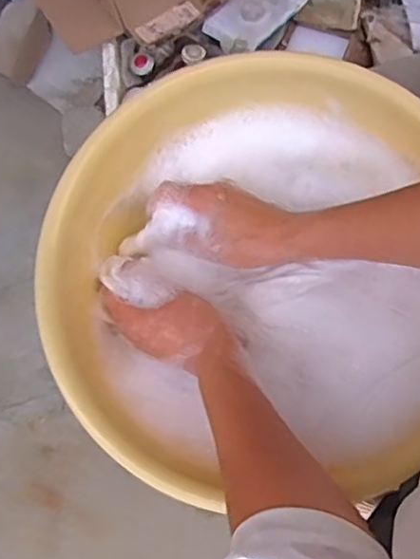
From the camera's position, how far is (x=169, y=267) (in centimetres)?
62.2

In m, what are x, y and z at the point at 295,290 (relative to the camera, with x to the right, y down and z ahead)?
(0.075, 0.010, 0.559)

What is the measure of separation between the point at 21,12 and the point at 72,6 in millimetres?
266

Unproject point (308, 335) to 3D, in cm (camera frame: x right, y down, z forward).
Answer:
(8.5, 4.8, 54.4)

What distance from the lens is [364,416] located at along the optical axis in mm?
506

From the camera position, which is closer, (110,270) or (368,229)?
(368,229)

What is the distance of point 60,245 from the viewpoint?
1.864 ft

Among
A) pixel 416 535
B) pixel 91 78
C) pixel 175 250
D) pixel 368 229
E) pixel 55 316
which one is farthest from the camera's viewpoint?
pixel 91 78

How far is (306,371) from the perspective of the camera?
53.6cm

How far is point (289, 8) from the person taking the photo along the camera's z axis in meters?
1.288

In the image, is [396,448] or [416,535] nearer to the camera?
[416,535]

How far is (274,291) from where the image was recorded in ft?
1.871

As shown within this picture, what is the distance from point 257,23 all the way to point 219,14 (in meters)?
0.079

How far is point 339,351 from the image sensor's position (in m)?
0.528

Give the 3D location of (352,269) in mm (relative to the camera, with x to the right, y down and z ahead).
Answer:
(123, -9, 544)

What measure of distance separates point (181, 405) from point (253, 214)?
0.577ft

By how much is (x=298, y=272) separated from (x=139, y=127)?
0.191m

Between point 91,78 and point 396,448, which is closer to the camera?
point 396,448

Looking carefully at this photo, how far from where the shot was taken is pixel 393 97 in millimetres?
546

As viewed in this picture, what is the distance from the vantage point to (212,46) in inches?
52.76

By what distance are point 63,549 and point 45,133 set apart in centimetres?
98.6

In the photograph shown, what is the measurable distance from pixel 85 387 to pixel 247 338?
0.144 m

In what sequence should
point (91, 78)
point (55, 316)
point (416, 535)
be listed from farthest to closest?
point (91, 78) → point (55, 316) → point (416, 535)
